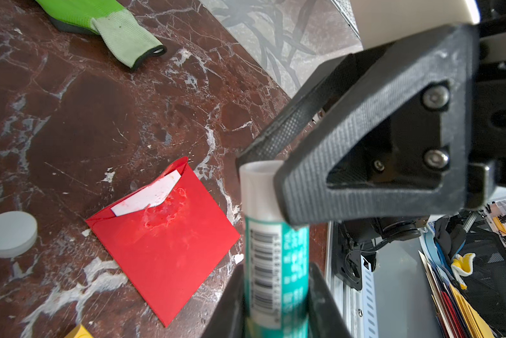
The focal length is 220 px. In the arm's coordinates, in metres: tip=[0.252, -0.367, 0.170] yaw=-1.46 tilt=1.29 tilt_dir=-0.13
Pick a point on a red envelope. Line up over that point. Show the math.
Red envelope: at (167, 244)
Where the gripper would land: (277, 274)
Gap right in the image ≈ -0.015 m
Gap up in the image ≈ 0.054 m
Image right, in the arm's axes = (cos(yaw), sin(yaw)) = (cos(-1.46), sin(-1.46)) = (0.111, -0.994)
Image up, in the arm's axes = (-sin(yaw), cos(yaw)) = (0.994, 0.111)
Move = gap right × image right + gap up × image up = -0.015 × (0.111, -0.994) + 0.054 × (0.994, 0.111) = (0.052, 0.021) m
New position = tip + move = (0.252, -0.367) + (0.052, 0.021) = (0.304, -0.346) m
Distance to move = √(0.052² + 0.021²) = 0.056 m
Lined up already (within 0.02 m)? 0.056 ≥ 0.02, so no
